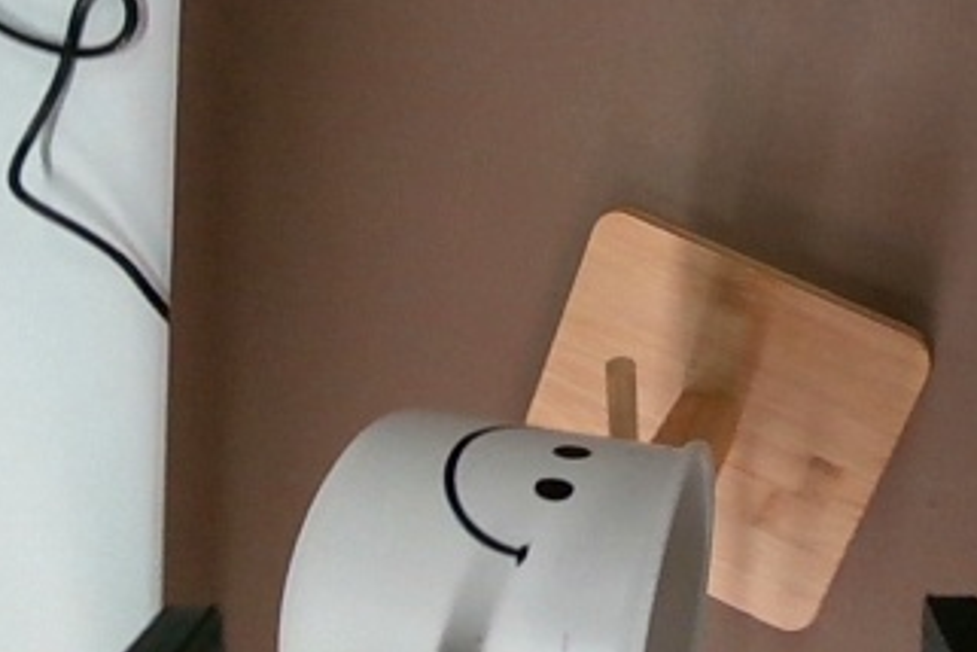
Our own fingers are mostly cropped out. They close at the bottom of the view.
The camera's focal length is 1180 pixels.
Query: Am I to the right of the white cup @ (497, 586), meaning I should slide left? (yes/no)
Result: Yes.
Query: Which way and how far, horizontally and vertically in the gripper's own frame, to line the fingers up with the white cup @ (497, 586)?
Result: Left by 23mm, then down by 28mm.
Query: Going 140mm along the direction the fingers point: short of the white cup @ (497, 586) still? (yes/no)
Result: No.
